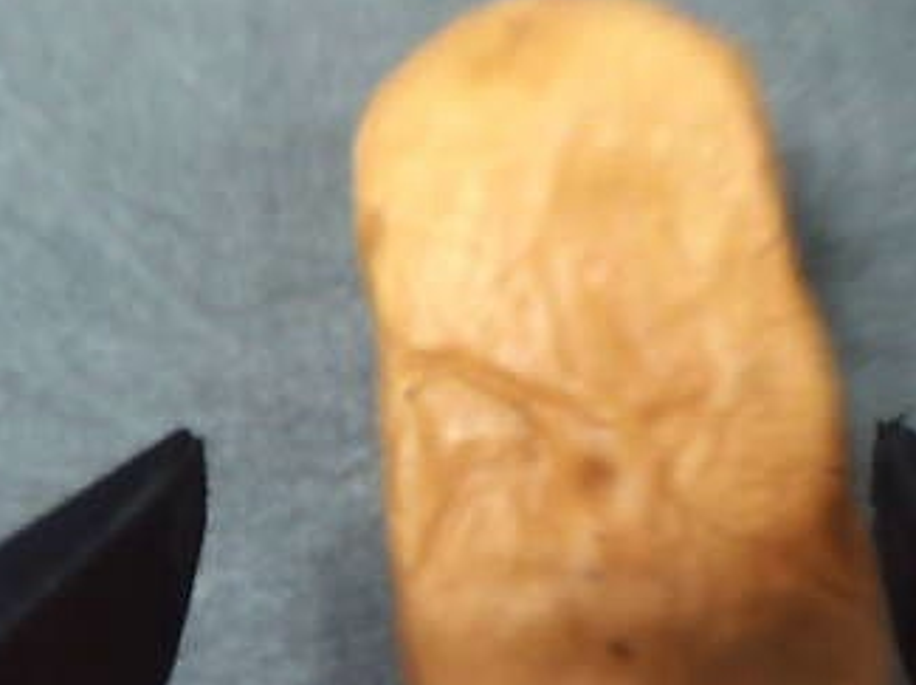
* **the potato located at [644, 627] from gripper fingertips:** 1.7 centimeters
